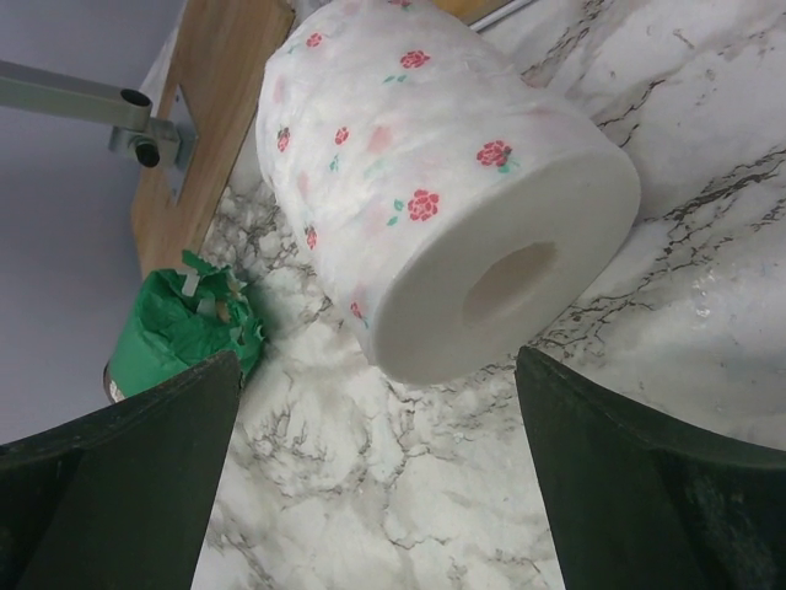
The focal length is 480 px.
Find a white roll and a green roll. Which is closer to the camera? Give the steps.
White roll: pixel (457, 203), depth ≈ 12.4 cm
Green roll: pixel (192, 314), depth ≈ 39.1 cm
Comparison: 12.4 < 39.1
Closer: white roll
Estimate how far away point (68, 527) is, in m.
0.071
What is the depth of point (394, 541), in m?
0.295
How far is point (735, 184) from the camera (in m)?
0.162
